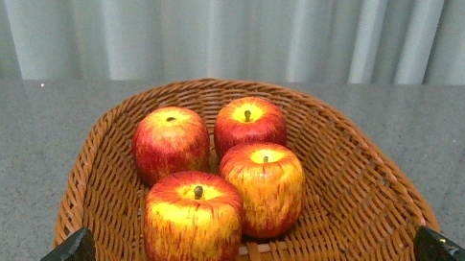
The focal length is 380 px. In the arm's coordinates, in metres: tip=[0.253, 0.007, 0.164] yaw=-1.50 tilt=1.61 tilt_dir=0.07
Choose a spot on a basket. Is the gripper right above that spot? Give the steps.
Basket: pixel (367, 203)
Spot straight below the gripper: below the picture
Offset right in the picture ~ 0.110 m
Offset up in the picture ~ 0.157 m
Picture right, in the arm's axes = (cos(yaw), sin(yaw)) = (cos(-1.50), sin(-1.50)) = (0.071, -0.997)
Picture up, in the arm's axes = (-sin(yaw), cos(yaw)) = (0.997, 0.071)
Move = offset right * picture right + offset up * picture up = 0.110 * (0.071, -0.997) + 0.157 * (0.997, 0.071) = (0.164, -0.099) m
Goal = tip + move = (0.253, 0.007) + (0.164, -0.099) = (0.417, -0.092) m
Distance to move = sqrt(0.164**2 + (-0.099)**2) = 0.192 m
Lined up (within 0.02 m)? 0.192 >= 0.02, so no
